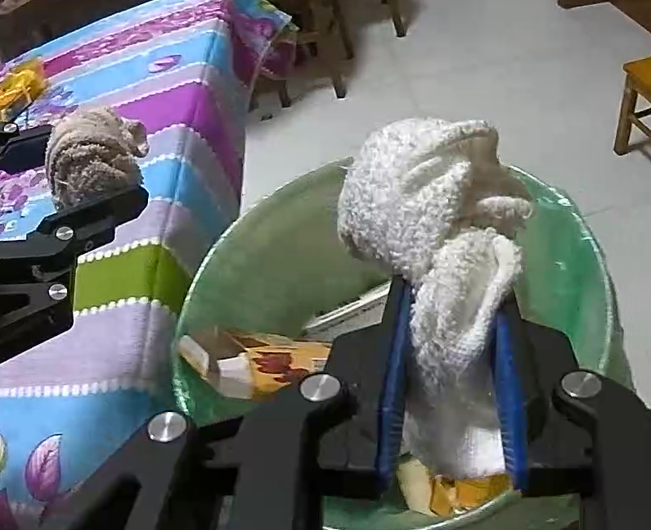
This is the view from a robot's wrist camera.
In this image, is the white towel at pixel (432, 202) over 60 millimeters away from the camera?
Yes
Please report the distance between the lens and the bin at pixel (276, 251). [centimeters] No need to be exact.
I'd say 33 centimeters.
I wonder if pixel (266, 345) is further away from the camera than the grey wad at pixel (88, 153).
Yes
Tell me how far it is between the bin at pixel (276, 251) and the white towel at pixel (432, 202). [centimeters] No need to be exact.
Straight line: 22 centimeters.
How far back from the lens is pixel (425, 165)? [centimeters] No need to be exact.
Looks like 12 centimeters.
